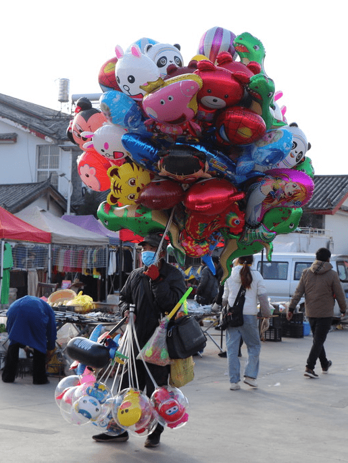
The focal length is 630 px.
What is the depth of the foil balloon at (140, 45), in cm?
588.7
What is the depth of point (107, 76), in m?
5.984
